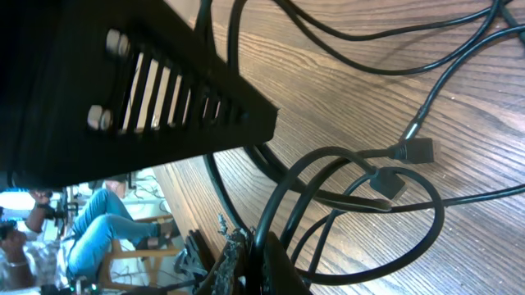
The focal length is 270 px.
### How wide must the gripper open to fit around the small plug located at (416, 151), in centimeters? Number only.
2

